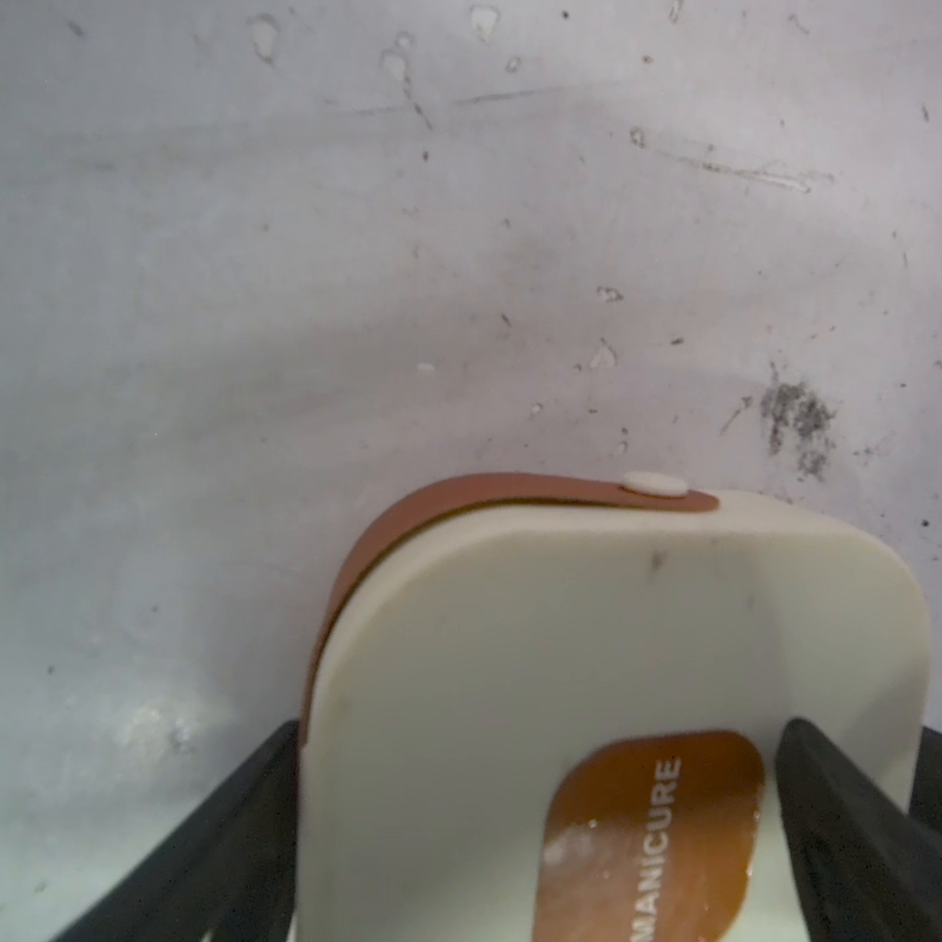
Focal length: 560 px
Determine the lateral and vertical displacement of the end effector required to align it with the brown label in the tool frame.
right by 1.5 cm, down by 0.5 cm
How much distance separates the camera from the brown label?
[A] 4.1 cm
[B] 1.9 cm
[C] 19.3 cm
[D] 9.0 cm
D
